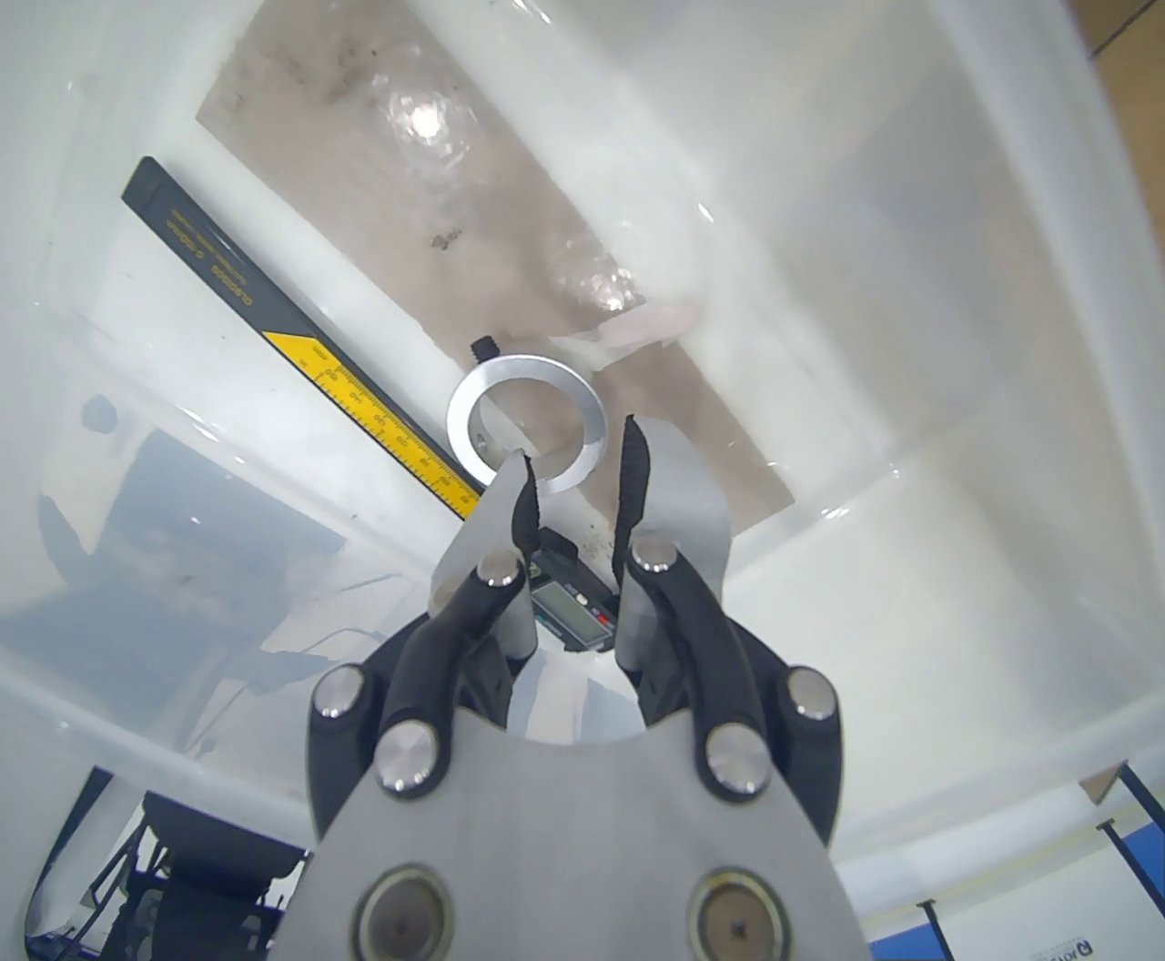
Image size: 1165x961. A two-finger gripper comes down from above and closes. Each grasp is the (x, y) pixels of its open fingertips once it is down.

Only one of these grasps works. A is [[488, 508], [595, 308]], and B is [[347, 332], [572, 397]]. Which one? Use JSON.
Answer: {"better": "A", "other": "finger_hits_object"}

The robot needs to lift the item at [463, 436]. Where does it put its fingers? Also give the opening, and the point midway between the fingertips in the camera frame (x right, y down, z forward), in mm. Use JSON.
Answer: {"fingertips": [[422, 378], [636, 438]], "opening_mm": 73, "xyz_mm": [-16, -18, 144]}

